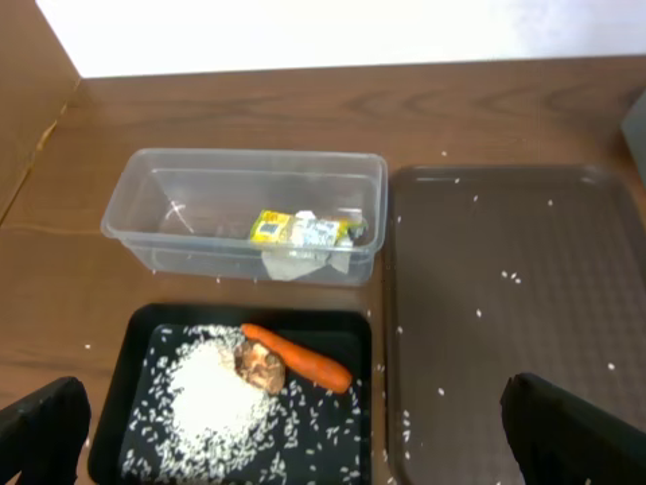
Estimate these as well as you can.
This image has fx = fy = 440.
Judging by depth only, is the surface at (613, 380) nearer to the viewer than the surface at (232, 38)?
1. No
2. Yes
2
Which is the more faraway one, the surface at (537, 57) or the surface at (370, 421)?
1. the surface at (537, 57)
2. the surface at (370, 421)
1
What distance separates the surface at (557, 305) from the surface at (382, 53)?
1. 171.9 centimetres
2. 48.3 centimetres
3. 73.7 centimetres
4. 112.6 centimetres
2
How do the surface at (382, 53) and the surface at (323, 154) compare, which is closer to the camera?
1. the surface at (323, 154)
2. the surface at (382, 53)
1
